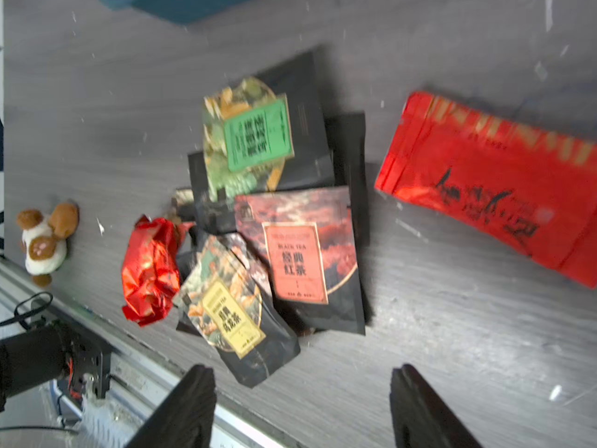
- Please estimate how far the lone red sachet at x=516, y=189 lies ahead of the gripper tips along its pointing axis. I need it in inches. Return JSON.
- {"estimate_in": 2.7}
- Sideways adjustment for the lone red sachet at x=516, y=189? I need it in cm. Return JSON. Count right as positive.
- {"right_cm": 9.3}
